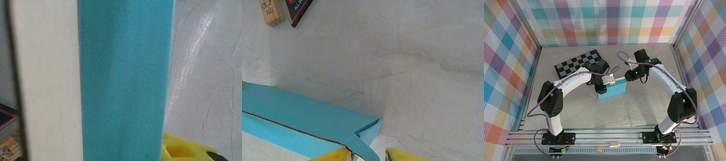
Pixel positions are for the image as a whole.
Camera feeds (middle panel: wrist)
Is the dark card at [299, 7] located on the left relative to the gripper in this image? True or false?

true

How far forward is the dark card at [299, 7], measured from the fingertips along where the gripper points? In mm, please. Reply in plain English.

The approach-axis offset between the TCP and the dark card at [299, 7] is 228 mm.

